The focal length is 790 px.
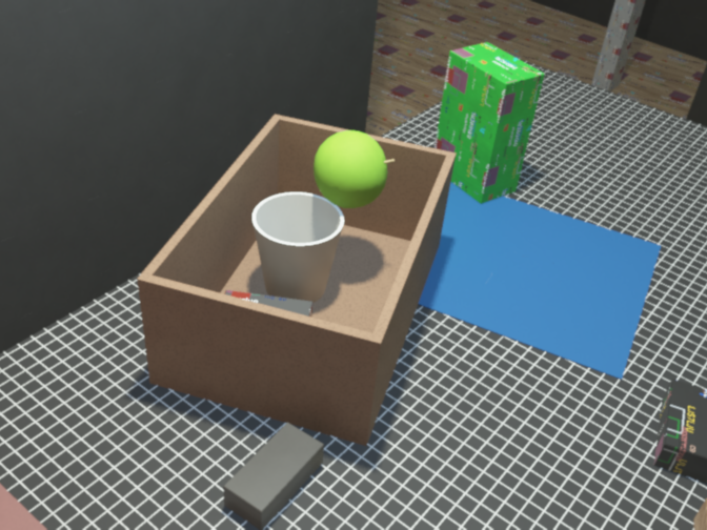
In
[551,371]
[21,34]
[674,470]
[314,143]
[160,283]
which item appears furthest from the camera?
[21,34]

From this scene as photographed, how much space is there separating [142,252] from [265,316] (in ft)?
2.322

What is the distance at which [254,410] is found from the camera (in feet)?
2.212

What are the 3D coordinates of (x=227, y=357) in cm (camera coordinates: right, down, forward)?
(-10.3, 7.5, 64.3)

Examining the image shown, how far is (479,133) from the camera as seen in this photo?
36.31 inches

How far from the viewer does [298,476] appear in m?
0.608

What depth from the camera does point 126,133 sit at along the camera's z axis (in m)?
1.117

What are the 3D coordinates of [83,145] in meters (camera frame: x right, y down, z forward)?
(-0.366, -0.162, 1.065)

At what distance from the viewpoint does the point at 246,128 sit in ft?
4.340

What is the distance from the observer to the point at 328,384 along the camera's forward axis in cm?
62.7

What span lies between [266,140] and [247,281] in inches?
5.82

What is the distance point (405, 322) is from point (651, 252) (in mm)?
354

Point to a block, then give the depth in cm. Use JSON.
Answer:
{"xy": [273, 475], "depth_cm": 59.9}

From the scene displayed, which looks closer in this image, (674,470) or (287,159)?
(674,470)

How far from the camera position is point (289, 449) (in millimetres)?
620

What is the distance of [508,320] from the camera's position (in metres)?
0.797

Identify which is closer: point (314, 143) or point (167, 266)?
point (167, 266)

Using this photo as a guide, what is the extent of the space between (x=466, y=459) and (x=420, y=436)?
43 millimetres

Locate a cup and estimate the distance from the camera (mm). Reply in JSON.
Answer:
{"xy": [297, 261], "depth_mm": 736}
